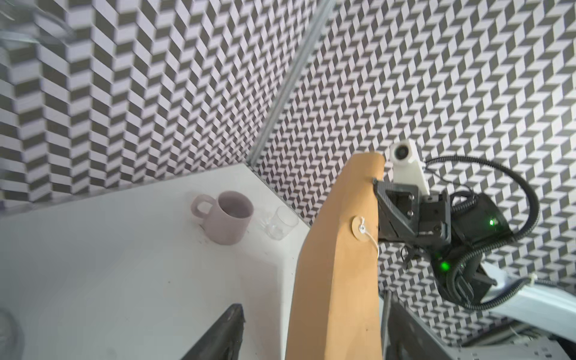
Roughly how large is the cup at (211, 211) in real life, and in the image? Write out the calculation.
Actual span ≈ 14.2 cm
Edge pixels: (192, 203), (247, 226)
Span in the image = sqrt((247 - 192)^2 + (226 - 203)^2) = 60 px
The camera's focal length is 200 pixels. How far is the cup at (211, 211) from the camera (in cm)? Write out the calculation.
Distance = focal length * actual span / span in the image = 200 * 14.2 / 60 = 47.3 cm
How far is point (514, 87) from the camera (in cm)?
47.7
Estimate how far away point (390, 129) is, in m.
0.601
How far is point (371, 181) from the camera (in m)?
0.238
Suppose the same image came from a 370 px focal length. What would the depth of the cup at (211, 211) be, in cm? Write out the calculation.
Distance = focal length * actual span / span in the image = 370 * 14.2 / 60 = 87.6 cm
